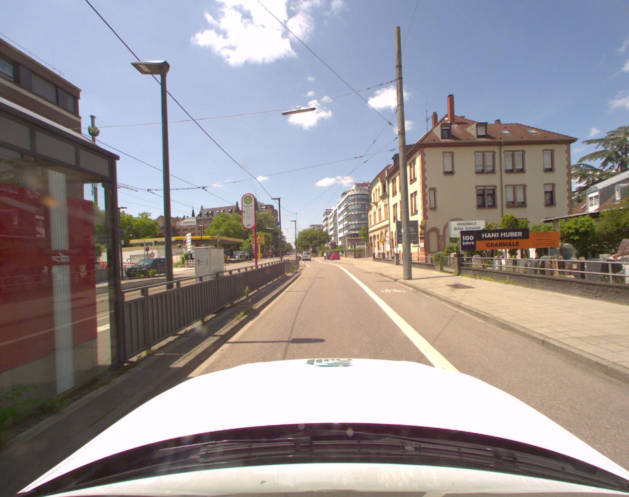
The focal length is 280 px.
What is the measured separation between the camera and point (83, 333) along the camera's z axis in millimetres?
3067

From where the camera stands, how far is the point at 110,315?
3.43m

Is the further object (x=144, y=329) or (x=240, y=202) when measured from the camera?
(x=240, y=202)

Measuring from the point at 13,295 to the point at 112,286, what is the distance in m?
1.04

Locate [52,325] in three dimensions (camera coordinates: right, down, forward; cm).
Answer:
(-245, 71, 274)

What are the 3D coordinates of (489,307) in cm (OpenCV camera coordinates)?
(419, 139, 652)

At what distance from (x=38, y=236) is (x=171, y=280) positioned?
7.12 feet

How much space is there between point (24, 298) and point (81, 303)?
537mm

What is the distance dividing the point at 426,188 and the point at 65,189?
27.6m

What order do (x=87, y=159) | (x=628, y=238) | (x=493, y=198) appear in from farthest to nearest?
(x=493, y=198) > (x=628, y=238) > (x=87, y=159)

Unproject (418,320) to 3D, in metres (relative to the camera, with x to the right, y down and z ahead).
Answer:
(2.27, 1.55, 5.99)

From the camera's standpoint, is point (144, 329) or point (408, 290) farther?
point (408, 290)

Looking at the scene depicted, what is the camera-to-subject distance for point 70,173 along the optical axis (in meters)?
3.52

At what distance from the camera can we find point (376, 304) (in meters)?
7.90

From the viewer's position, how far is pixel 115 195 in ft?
11.6

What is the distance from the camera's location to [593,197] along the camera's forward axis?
131 feet

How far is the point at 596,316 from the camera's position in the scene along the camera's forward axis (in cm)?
516

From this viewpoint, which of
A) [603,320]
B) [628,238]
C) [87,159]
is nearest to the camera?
[87,159]

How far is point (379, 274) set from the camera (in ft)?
59.4

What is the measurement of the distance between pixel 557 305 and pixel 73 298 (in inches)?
341

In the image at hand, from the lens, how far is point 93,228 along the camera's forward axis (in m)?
3.26

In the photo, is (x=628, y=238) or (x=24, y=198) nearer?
(x=24, y=198)

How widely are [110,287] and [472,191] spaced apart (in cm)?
2967
